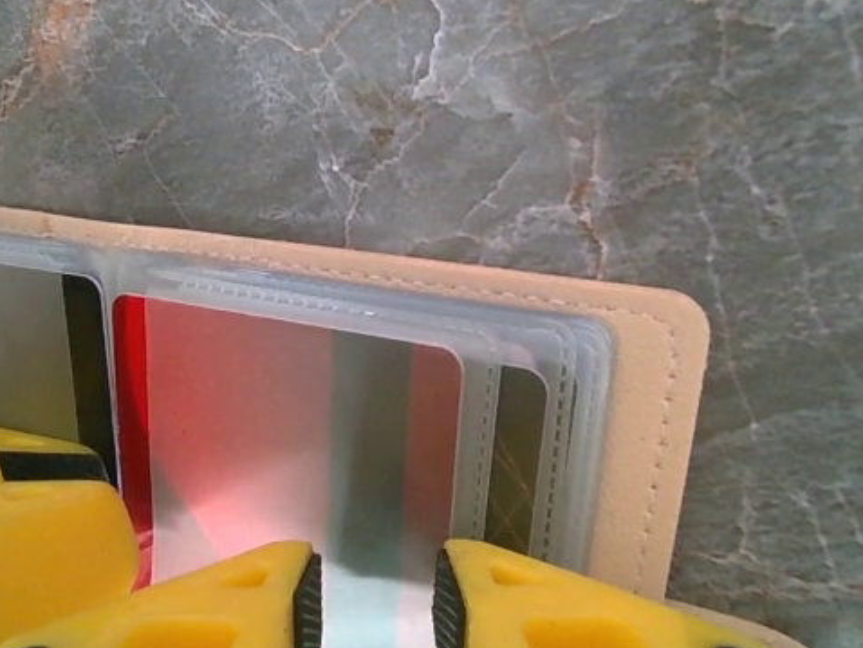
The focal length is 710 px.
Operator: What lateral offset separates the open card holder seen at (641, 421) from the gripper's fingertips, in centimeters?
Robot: 3.3cm to the right.
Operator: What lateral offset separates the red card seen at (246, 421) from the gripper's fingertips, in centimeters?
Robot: 2.1cm to the left.
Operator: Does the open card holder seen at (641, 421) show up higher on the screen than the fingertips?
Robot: Yes.
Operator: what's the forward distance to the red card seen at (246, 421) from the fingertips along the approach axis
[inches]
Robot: 0.9in.
